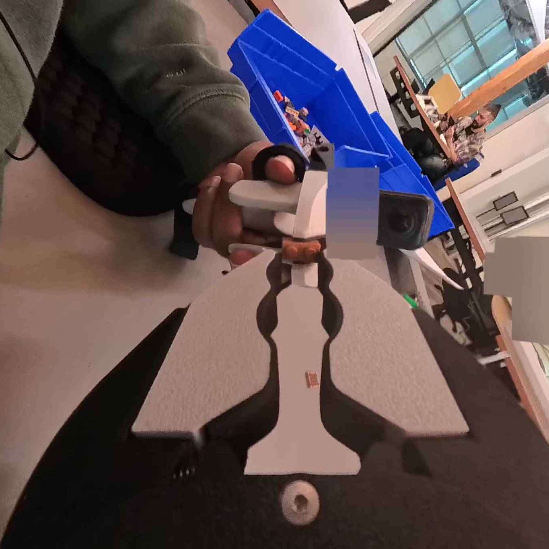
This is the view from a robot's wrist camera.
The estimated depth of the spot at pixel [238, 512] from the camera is 1.9 inches.
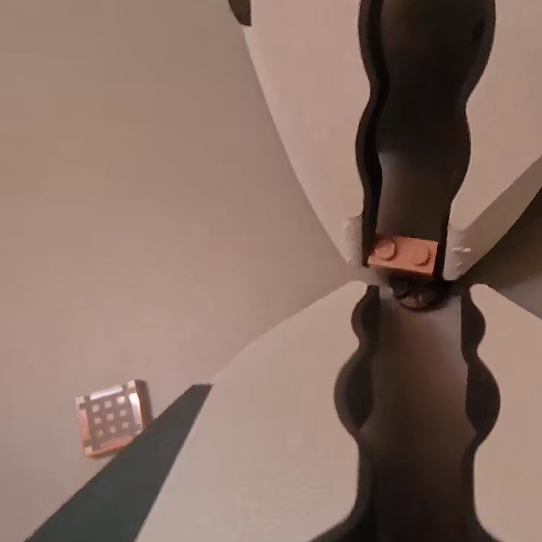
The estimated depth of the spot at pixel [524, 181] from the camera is 4.4 inches.
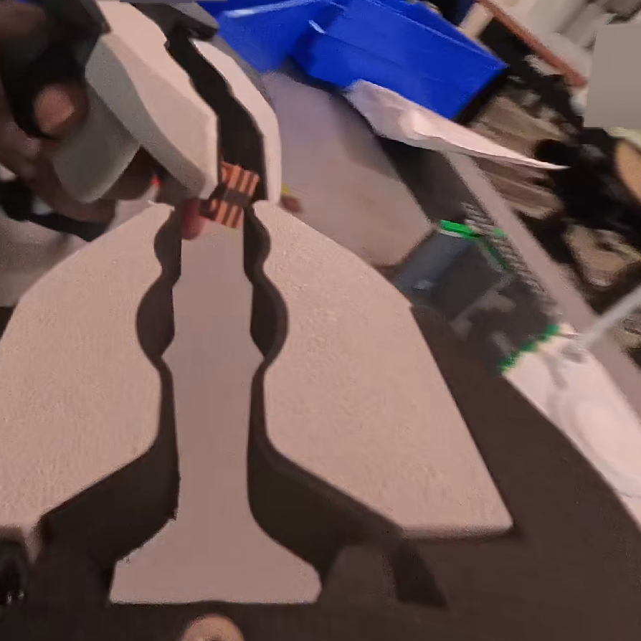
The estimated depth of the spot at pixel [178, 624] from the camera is 2.1 inches.
